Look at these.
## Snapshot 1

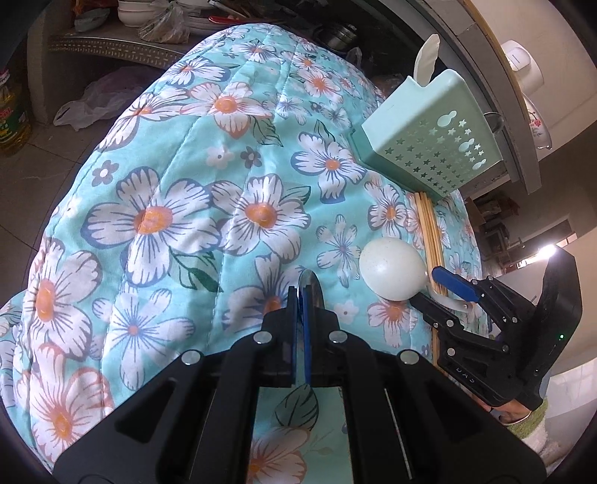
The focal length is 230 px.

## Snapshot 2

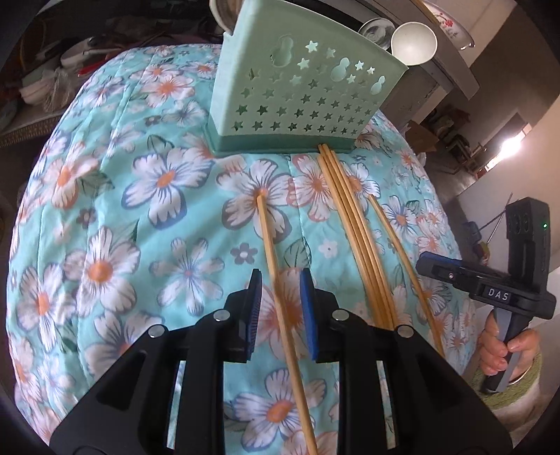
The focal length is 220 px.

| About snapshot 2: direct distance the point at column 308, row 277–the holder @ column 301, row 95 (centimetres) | 14.9 |
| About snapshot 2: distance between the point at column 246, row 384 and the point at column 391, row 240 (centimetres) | 19.7 |
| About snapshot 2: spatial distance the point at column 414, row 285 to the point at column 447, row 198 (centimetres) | 235.8 |
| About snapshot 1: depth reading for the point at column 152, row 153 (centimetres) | 10.8 |
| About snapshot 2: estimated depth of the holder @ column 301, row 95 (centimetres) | 16.3 |
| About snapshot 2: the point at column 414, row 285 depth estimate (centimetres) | 19.6 |
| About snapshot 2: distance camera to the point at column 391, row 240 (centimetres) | 21.3 |
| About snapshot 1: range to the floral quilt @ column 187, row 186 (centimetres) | 11.7 |
